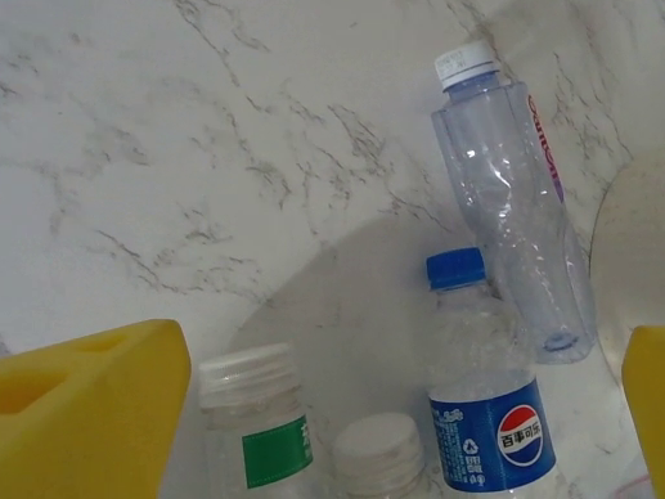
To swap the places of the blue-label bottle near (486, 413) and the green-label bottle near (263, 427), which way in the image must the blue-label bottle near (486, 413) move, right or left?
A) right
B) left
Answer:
B
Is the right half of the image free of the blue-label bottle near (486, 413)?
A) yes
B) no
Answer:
B
